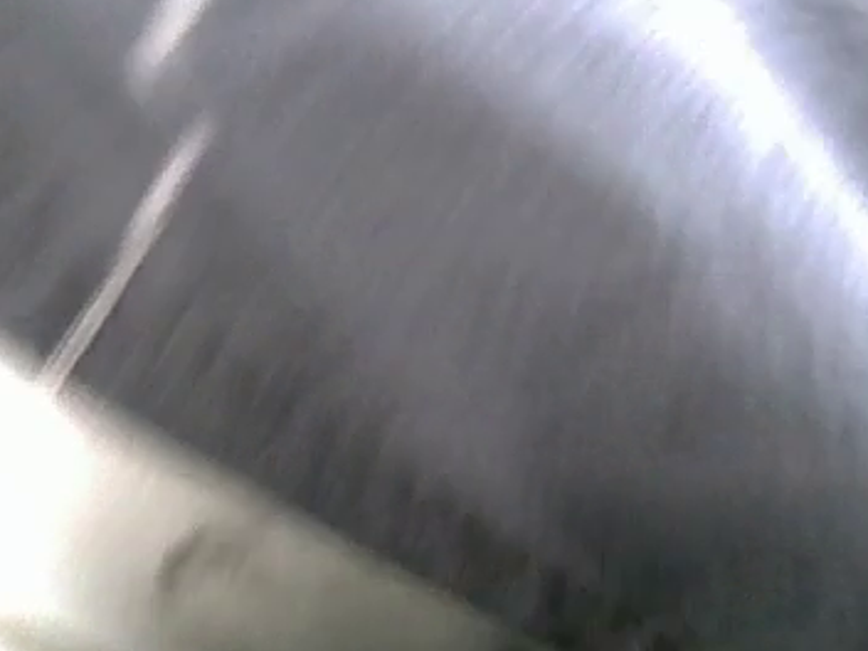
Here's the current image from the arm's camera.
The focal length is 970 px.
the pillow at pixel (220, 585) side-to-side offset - left: 0.012 m
